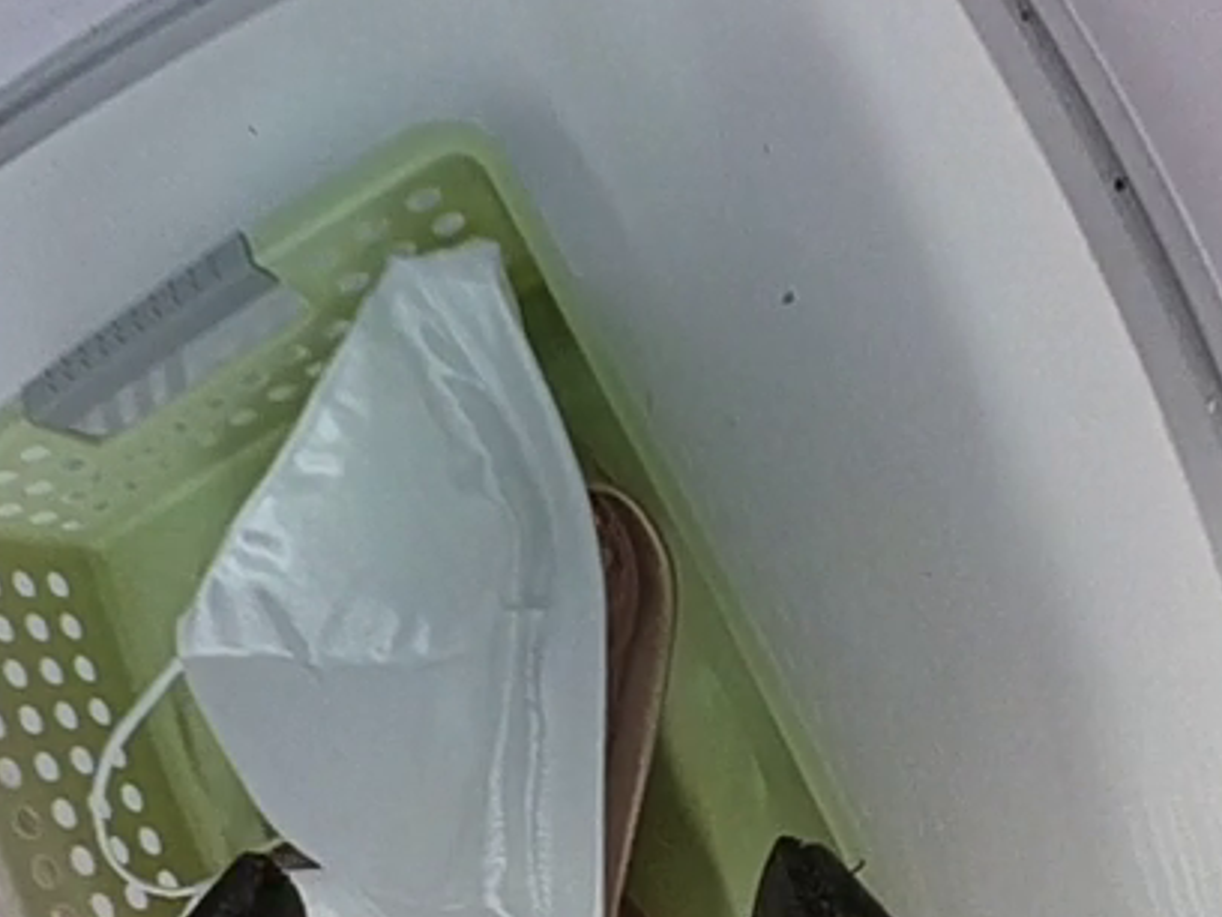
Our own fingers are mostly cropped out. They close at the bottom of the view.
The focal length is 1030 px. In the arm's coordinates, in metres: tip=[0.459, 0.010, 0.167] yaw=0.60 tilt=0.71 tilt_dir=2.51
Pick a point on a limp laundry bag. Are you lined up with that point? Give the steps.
Limp laundry bag: at (390, 648)
Where the gripper would land if lowered vertically: (723, 706)
Gap right in the image ≈ -0.069 m
Gap up in the image ≈ 0.019 m
Image right, in the arm's axes = (cos(yaw), sin(yaw)) = (cos(0.60), sin(0.60)) = (0.825, 0.565)
Image up, in the arm's axes = (-sin(yaw), cos(yaw)) = (-0.565, 0.825)
Move = gap right × image right + gap up × image up = -0.069 × (0.825, 0.565) + 0.019 × (-0.565, 0.825) = (-0.068, -0.023) m
Target = tip + move = (0.459, 0.010) + (-0.068, -0.023) = (0.391, -0.013) m
Length of the move = √((-0.068)² + (-0.023)²) = 0.072 m
Lined up (within 0.02 m)? 0.072 ≥ 0.02, so no
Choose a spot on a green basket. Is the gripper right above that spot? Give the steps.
Green basket: at (64, 531)
Where the gripper would land if lowered vertically: (723, 706)
Gap right in the image ≈ -0.205 m
Gap up in the image ≈ 0.049 m
Image right, in the arm's axes = (cos(yaw), sin(yaw)) = (cos(0.60), sin(0.60)) = (0.825, 0.565)
Image up, in the arm's axes = (-sin(yaw), cos(yaw)) = (-0.565, 0.825)
Move = gap right × image right + gap up × image up = -0.205 × (0.825, 0.565) + 0.049 × (-0.565, 0.825) = (-0.197, -0.075) m
Target = tip + move = (0.459, 0.010) + (-0.197, -0.075) = (0.262, -0.065) m
Length of the move = √((-0.197)² + (-0.075)²) = 0.211 m
Lined up (within 0.02 m)? 0.211 ≥ 0.02, so no
